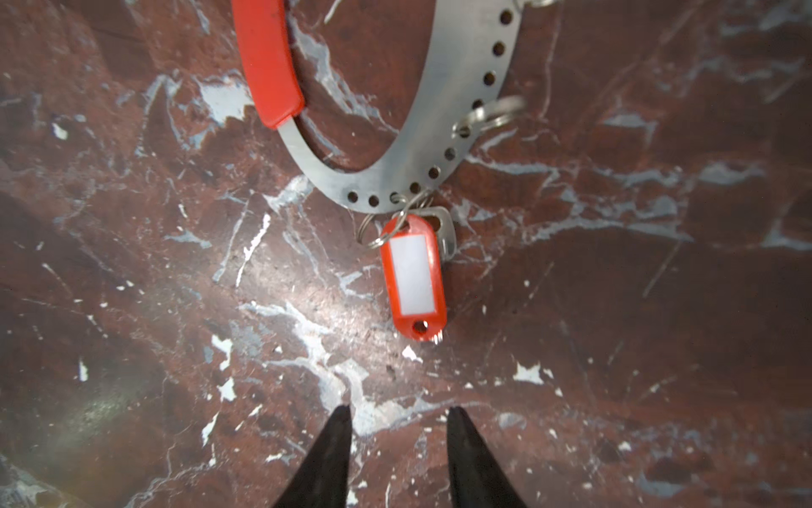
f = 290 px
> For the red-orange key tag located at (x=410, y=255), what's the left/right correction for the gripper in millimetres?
7 mm to the right
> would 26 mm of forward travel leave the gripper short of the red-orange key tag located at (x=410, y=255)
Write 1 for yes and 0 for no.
1
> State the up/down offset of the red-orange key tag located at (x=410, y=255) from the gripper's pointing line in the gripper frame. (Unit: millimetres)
38 mm up
